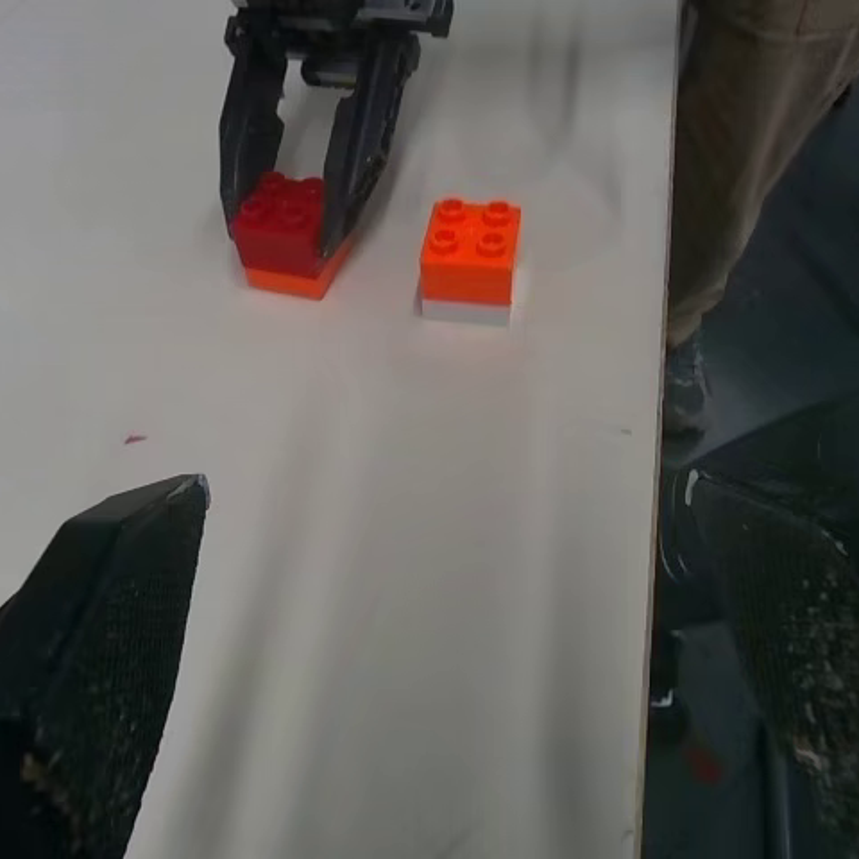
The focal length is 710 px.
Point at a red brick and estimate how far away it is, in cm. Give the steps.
Location: (281, 213)
Opposite edges: (278, 174), (278, 272)
Size in the image = 272 - 174 = 98 px
Actual size ≈ 3.6 cm
Depth = focal length * actual size / size in the image = 710 * 3.6 / 98 = 26.1 cm
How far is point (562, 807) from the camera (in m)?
0.163
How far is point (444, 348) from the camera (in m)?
0.244
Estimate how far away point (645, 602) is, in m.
0.189
